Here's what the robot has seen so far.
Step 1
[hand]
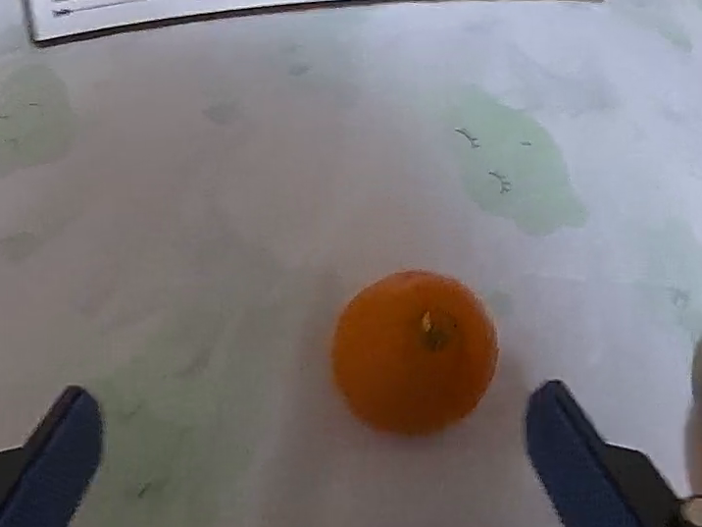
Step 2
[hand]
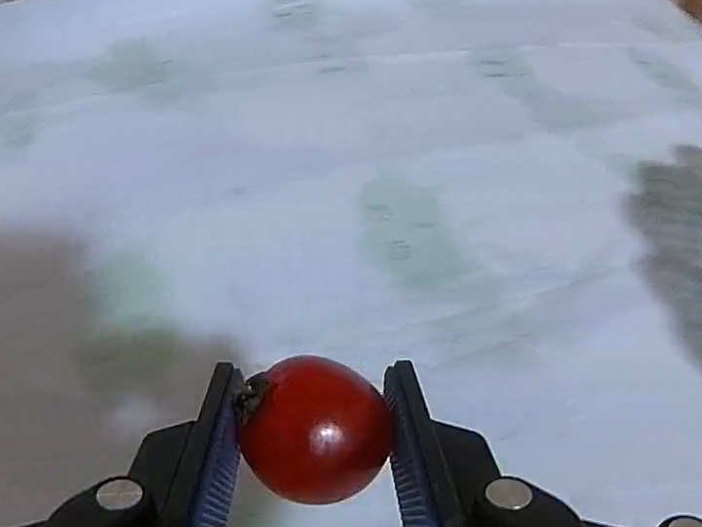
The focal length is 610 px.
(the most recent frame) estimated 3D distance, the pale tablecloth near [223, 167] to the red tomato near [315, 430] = 193mm.
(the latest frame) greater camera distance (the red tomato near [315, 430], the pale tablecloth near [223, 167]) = The pale tablecloth.
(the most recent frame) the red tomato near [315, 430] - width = 29mm.
